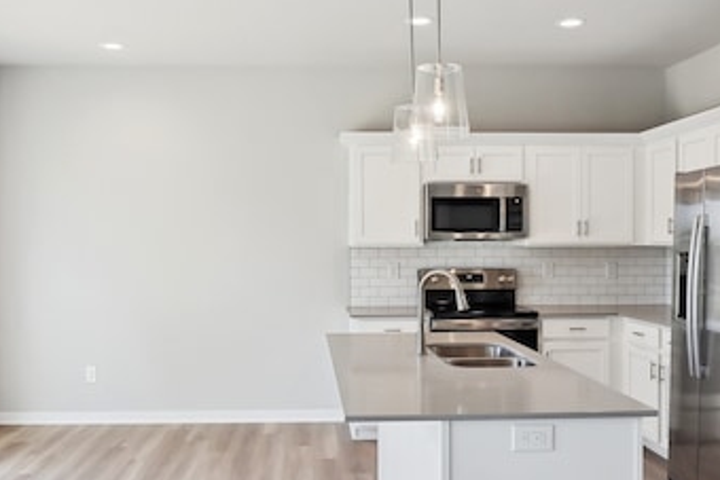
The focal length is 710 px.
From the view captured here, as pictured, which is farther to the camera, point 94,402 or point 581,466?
point 94,402

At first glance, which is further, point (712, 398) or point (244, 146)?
point (244, 146)

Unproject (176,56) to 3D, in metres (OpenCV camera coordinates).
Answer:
(-1.29, -1.28, 4.95)

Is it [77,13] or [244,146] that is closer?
[77,13]

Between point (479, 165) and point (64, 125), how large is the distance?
3.09m

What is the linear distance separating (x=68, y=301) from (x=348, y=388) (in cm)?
360

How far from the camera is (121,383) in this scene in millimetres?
5228

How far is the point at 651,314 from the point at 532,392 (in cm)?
299

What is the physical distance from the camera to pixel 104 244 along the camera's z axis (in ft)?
17.2

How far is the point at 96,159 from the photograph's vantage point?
17.2ft

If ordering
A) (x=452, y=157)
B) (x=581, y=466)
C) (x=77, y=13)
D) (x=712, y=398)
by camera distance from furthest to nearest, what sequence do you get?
(x=452, y=157), (x=77, y=13), (x=712, y=398), (x=581, y=466)

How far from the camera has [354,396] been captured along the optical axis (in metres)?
2.18

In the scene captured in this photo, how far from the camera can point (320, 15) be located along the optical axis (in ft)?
13.6

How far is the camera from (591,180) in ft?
17.0

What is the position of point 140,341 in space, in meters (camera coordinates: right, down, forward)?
(-1.66, 0.77, 5.24)

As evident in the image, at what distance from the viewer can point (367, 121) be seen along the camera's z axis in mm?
5428

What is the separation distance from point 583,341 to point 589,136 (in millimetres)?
1478

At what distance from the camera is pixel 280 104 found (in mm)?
5372

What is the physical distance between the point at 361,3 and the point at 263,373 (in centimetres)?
278

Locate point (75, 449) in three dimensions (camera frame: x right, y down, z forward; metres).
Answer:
(-1.89, 1.39, 4.55)

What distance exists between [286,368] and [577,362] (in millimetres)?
2094

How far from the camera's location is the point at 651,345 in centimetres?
438

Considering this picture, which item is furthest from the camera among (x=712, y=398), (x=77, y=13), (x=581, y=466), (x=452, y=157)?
(x=452, y=157)
